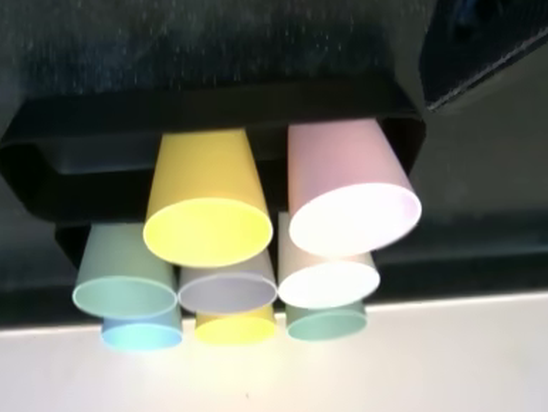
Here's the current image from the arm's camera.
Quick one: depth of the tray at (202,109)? It's about 27.8 centimetres away.
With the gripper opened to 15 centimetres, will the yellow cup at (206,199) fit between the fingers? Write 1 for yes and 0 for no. 1
